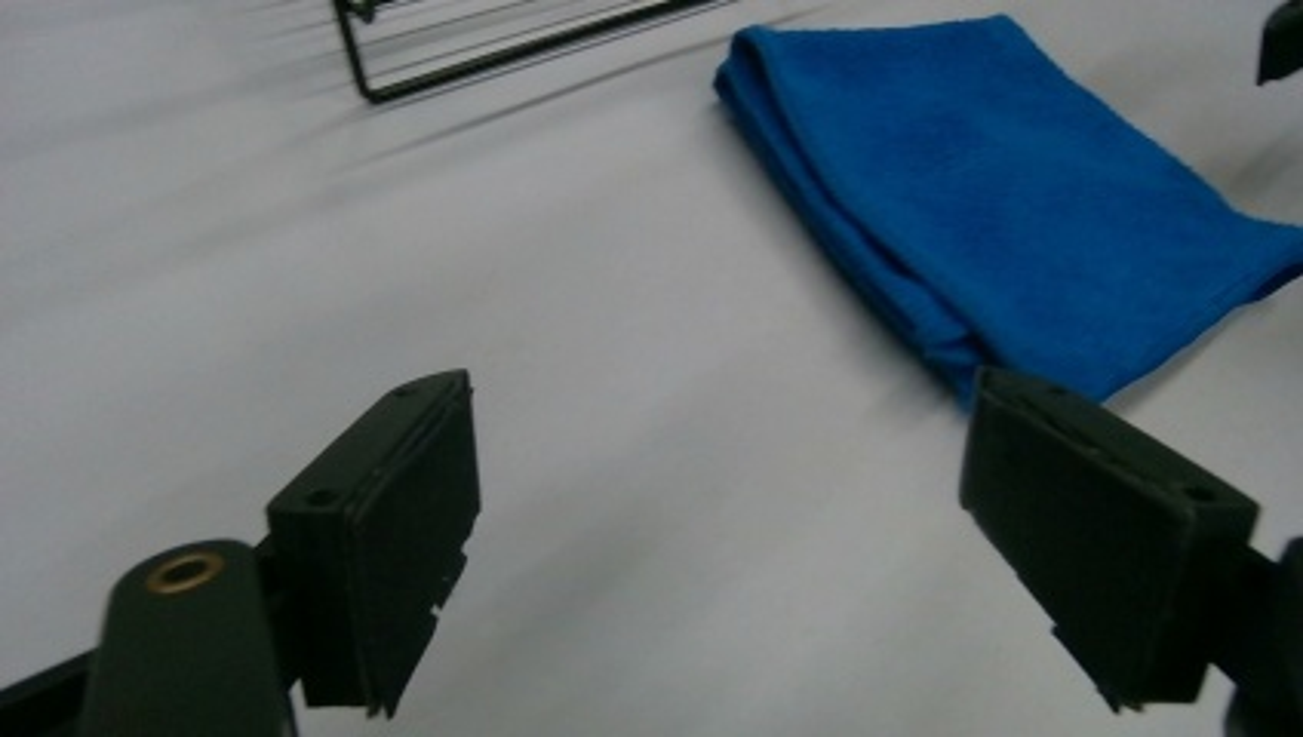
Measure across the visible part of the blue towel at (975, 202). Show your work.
Actual span ≈ 16.9 cm
Edges: (742, 34), (1178, 349)
Span in the image = sqrt((1178 - 742)^2 + (349 - 34)^2) = 538 px
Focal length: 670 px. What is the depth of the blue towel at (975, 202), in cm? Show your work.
Distance = focal length * actual span / span in the image = 670 * 16.9 / 538 = 21.0 cm
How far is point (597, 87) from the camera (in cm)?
24.2
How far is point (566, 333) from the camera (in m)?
0.18
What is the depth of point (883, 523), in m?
0.16
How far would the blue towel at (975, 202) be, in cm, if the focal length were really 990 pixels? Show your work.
Distance = focal length * actual span / span in the image = 990 * 16.9 / 538 = 31.1 cm
